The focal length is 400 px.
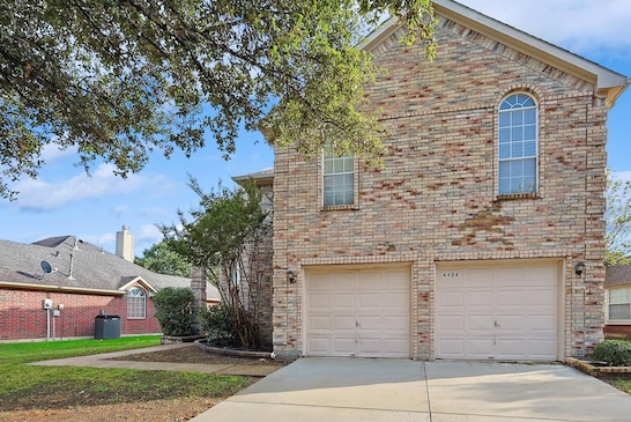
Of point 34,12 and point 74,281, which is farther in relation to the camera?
point 74,281

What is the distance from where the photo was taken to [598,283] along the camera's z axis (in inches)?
313

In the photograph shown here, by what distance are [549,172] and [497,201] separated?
3.99 feet

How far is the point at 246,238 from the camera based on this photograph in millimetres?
11274

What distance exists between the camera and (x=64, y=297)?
831 inches

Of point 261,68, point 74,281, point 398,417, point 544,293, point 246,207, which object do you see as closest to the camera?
point 398,417

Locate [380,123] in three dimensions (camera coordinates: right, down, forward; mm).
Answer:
(1548, -2065, 9425)

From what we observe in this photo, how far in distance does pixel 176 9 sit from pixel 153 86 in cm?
197

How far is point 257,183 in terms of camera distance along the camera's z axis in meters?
12.9

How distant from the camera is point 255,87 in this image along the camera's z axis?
20.6 ft

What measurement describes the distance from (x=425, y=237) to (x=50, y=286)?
19.1m

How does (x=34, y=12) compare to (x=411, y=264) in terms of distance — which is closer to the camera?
(x=34, y=12)

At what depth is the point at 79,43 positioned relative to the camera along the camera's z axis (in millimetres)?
5788

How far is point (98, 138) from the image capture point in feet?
23.0

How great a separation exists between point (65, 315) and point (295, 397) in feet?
63.6

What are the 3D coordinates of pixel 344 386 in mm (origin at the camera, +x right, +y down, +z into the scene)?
(494, 2888, 6636)

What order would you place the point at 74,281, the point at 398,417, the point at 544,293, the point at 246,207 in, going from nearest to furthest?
the point at 398,417, the point at 544,293, the point at 246,207, the point at 74,281

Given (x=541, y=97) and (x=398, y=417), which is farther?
(x=541, y=97)

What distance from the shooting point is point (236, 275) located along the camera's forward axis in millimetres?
12265

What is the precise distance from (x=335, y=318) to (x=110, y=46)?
7.04 meters

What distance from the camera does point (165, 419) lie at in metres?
5.15

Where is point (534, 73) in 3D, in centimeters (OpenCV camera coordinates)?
(483, -303, 865)

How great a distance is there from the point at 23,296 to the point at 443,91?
20305 mm
